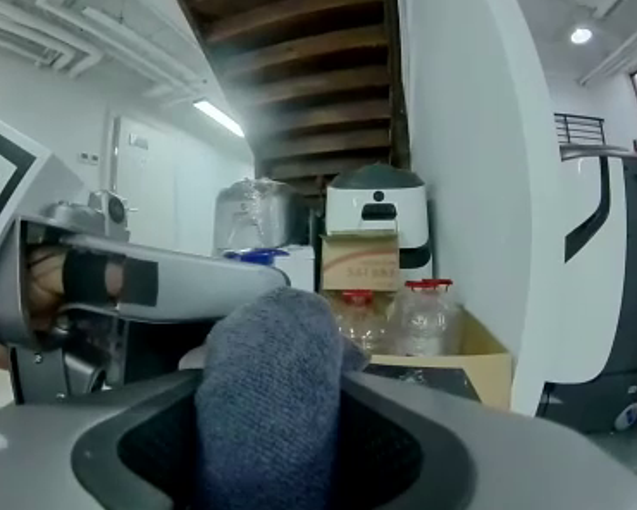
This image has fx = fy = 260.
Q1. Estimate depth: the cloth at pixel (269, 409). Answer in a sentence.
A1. The camera is 0.07 m from the cloth at pixel (269, 409).

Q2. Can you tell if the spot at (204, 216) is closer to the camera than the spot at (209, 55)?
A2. no

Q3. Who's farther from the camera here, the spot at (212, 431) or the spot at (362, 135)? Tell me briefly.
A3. Farther: the spot at (362, 135)

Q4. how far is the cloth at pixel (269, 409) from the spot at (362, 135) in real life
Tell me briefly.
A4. Roughly 2.29 m in a straight line.

